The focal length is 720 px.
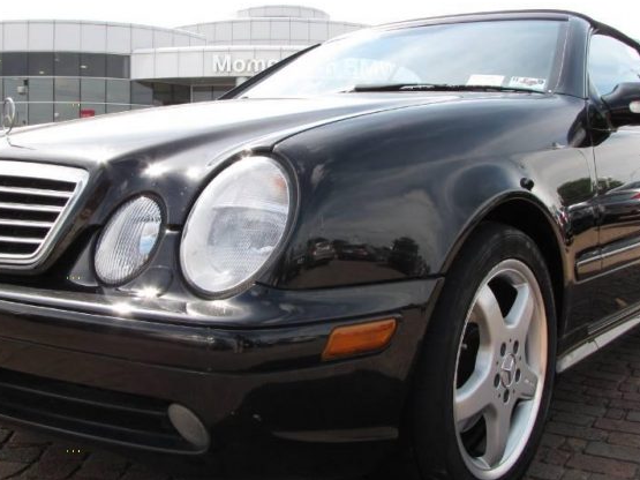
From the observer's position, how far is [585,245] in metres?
2.41

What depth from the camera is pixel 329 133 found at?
1.72 m

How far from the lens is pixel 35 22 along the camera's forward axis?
33618mm

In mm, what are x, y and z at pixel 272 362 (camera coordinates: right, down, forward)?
(-97, 250, 1474)

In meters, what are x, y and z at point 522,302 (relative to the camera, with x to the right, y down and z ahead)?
(0.60, 0.18, 2.14)

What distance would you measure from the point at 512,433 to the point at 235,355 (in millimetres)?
1099

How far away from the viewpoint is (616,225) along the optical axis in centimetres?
261

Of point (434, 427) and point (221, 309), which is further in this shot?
point (434, 427)

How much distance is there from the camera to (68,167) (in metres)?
1.75

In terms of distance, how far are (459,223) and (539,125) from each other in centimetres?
68

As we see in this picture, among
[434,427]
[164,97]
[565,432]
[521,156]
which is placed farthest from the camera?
[164,97]

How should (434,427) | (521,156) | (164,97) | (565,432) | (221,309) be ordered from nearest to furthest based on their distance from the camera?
(221,309), (434,427), (521,156), (565,432), (164,97)

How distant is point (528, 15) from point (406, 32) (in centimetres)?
51

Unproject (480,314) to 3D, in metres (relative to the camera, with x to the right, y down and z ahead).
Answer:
(0.44, 0.20, 1.99)

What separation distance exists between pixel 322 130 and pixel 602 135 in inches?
53.0

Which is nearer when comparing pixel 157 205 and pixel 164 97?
pixel 157 205

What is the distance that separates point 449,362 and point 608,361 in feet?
7.14

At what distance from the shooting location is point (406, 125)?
185 centimetres

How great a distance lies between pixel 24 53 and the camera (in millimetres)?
33890

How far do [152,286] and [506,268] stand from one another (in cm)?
99

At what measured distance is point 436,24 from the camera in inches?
124

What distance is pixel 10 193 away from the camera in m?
1.80

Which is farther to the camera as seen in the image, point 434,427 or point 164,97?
point 164,97
